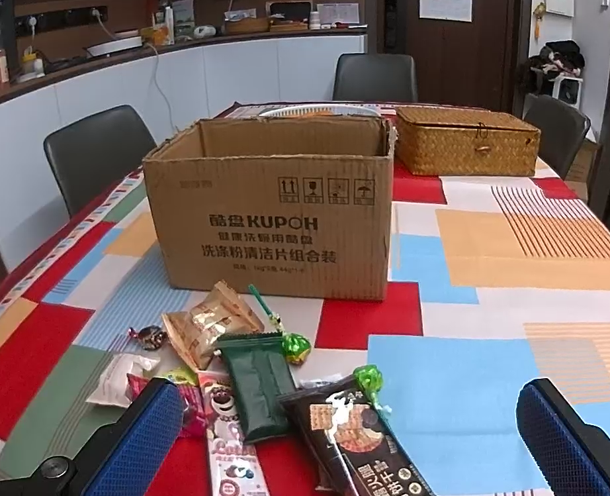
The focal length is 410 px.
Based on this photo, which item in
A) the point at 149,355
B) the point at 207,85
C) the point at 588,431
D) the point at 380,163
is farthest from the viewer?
the point at 207,85

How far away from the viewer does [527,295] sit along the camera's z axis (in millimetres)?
386

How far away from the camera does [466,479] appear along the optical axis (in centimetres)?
22.5

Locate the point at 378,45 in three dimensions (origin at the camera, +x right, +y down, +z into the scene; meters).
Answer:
(0.414, -1.227, 2.221)

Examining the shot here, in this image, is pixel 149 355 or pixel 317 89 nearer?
pixel 149 355

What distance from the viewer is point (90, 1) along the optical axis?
1.586 metres

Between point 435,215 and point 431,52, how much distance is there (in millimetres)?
2191

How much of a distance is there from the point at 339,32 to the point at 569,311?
1.974 metres

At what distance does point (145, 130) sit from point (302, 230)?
99.2 centimetres

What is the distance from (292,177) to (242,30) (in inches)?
84.17

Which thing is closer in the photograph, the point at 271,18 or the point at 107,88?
the point at 107,88

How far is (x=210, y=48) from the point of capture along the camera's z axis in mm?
2068

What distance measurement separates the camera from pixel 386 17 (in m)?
2.217

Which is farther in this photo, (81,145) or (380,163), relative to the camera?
(81,145)

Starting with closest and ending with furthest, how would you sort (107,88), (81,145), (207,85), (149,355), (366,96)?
(149,355) < (81,145) < (107,88) < (366,96) < (207,85)

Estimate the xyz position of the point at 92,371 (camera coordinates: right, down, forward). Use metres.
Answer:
(-0.203, 0.114, 0.337)

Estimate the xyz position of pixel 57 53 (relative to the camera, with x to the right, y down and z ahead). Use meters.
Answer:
(-1.167, -0.890, 1.473)

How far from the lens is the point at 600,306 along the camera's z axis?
35.5 cm

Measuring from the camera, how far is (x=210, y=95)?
2211 millimetres

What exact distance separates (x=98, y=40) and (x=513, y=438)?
227.6cm

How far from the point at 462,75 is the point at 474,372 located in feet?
8.217

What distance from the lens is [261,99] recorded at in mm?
2177

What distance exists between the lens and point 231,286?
0.420 m
